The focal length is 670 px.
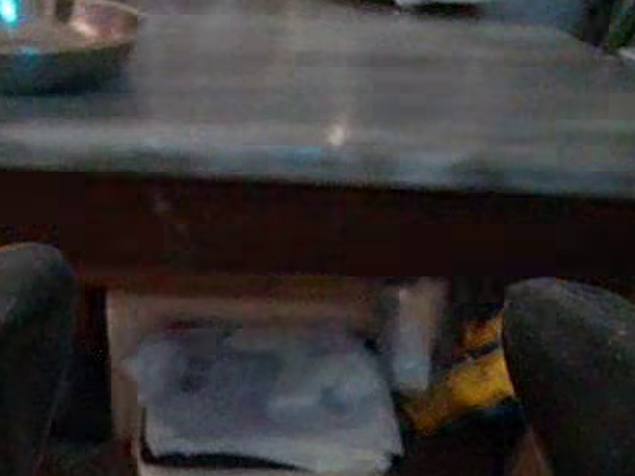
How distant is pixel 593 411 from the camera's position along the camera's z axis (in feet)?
0.268

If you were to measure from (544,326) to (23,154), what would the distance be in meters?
0.284

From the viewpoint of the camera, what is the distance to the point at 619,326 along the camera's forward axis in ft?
0.275

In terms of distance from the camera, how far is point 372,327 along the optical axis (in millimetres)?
938

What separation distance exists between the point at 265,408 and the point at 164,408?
12.2 centimetres

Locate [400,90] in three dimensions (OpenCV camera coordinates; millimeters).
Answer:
(53, -96, 441)

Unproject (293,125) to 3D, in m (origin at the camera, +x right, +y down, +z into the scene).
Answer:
(-0.013, -0.062, 0.365)

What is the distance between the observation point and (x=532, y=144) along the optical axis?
37.9 cm

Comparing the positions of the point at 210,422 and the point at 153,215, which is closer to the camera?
the point at 153,215

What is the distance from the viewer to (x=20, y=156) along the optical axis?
0.312m

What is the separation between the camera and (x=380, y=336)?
93.3 cm

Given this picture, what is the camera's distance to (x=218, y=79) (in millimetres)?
420

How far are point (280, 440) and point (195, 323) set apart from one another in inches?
8.66

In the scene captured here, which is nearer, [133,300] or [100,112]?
[100,112]

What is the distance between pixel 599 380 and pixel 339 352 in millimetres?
820

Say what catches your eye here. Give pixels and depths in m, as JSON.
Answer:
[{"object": "white storage box", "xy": [264, 463], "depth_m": 0.774}]

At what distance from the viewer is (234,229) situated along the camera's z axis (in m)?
0.383

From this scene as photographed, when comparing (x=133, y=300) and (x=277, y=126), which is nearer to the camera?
(x=277, y=126)
